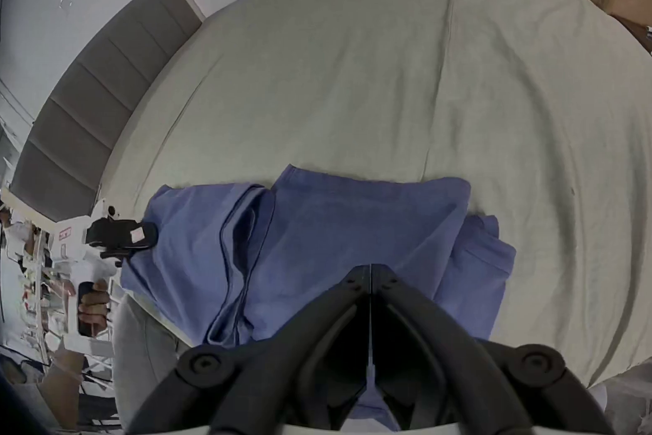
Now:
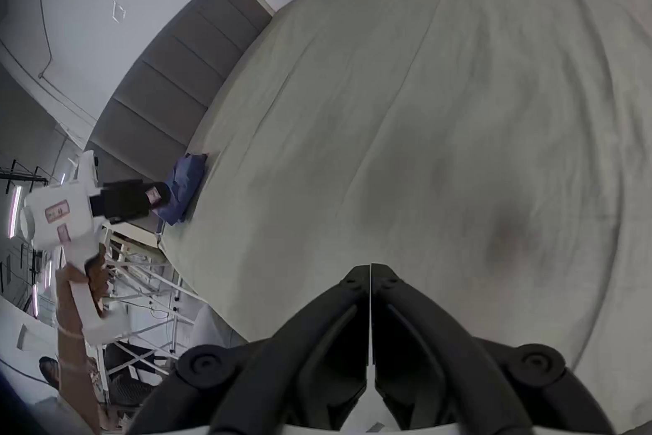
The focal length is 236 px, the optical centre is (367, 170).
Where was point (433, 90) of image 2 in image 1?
[287, 108]
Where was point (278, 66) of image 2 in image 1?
[191, 78]
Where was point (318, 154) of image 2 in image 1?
[203, 159]
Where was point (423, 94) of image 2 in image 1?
[279, 111]
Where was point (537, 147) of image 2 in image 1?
[349, 153]
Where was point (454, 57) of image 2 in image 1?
[311, 79]
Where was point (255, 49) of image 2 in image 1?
[179, 57]
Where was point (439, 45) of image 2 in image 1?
[305, 67]
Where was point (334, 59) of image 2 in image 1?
[230, 76]
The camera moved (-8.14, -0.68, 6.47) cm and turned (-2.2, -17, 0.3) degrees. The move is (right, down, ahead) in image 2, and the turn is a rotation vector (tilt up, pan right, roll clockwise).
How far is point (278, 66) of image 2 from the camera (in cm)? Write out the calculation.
Same point in image 1: (191, 78)
Lens distortion: too large to triangulate
Depth by eye ≈ 47.9 cm
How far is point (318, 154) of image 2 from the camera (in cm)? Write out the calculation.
Same point in image 1: (203, 159)
Lens distortion: too large to triangulate
Depth by eye ≈ 26.8 cm
